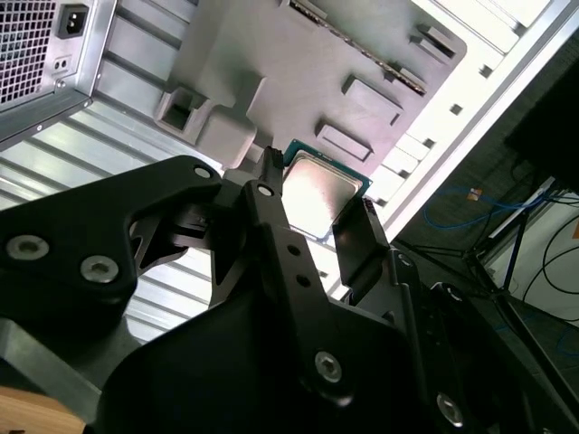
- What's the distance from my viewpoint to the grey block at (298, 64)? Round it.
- 0.32 metres
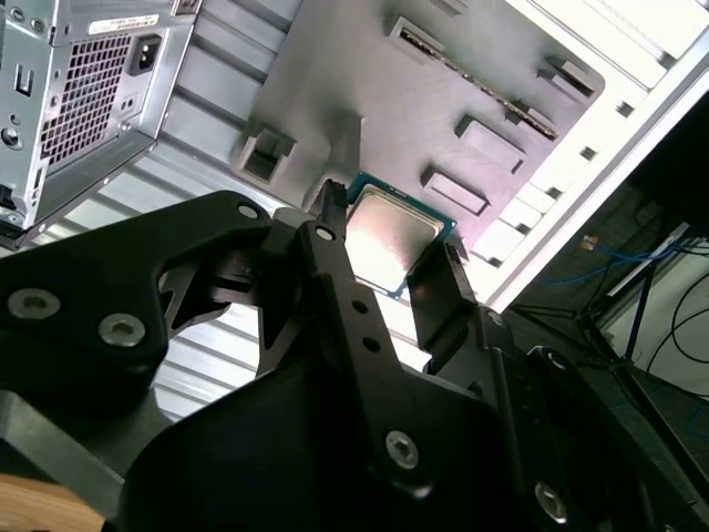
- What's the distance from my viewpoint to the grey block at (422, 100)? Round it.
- 0.33 metres
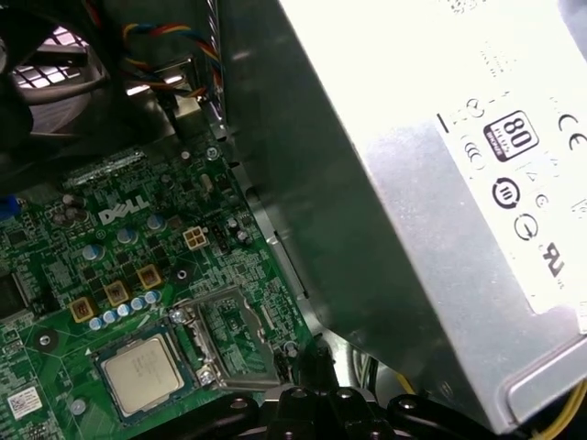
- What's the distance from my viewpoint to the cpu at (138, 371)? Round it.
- 0.18 metres
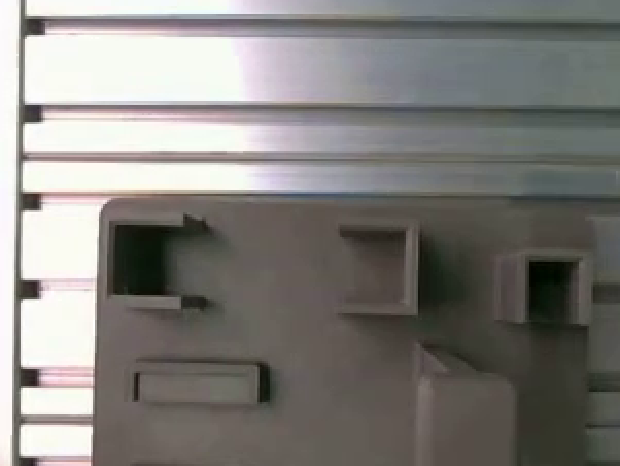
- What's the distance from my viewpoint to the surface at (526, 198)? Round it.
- 0.36 metres
